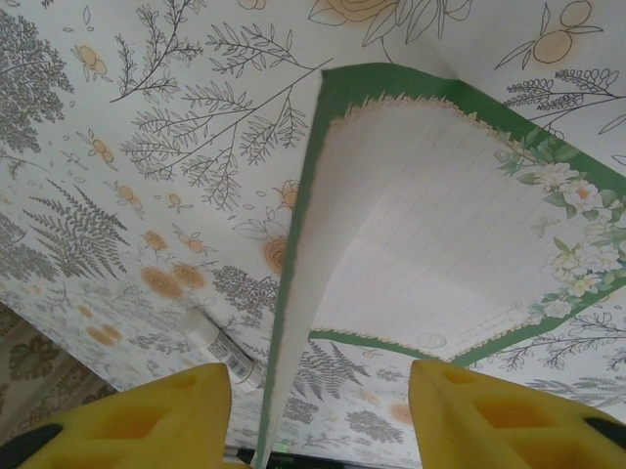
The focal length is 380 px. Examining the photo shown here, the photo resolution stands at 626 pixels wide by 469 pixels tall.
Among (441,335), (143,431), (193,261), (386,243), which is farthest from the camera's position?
(193,261)

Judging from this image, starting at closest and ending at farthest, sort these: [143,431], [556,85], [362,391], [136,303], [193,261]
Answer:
[143,431]
[556,85]
[193,261]
[362,391]
[136,303]

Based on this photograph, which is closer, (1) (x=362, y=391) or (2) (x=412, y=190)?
(2) (x=412, y=190)

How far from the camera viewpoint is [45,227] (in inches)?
13.56

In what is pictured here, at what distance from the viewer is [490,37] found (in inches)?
5.42

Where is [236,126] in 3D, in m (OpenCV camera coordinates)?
(-0.042, -0.057, 0.202)

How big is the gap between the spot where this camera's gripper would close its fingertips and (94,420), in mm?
49

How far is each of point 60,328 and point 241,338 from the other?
1.061 ft

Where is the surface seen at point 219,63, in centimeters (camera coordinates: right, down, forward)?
(-4.6, -8.2, 18.1)

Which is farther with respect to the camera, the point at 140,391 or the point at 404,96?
the point at 404,96

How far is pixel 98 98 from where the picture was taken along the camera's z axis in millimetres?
222

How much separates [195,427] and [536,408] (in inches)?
2.43

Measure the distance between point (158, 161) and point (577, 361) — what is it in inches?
11.16

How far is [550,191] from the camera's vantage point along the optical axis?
0.546 feet

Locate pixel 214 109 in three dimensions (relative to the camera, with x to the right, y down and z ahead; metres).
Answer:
(-0.053, -0.065, 0.199)

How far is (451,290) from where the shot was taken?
22.4 cm

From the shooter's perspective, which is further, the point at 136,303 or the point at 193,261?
the point at 136,303

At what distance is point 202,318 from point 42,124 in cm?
19.1

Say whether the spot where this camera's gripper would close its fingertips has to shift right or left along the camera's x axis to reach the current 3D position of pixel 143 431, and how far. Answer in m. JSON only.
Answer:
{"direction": "left", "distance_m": 0.034}

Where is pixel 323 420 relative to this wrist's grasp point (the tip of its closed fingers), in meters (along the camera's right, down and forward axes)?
(0.007, 0.167, 0.319)

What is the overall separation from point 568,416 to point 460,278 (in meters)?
0.16

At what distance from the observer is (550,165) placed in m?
0.16

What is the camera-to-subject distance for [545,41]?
133 mm

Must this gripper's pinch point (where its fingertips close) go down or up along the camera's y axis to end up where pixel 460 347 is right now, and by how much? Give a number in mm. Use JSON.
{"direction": "down", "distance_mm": 40}

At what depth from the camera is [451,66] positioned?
148mm

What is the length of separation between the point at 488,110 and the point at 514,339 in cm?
14.9

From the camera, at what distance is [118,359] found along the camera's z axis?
513 millimetres
